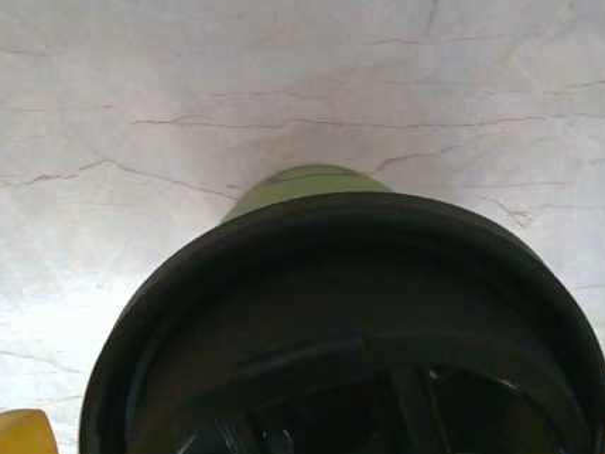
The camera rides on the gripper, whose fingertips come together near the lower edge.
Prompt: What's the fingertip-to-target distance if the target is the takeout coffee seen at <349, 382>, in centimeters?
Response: Approx. 2.5 cm.

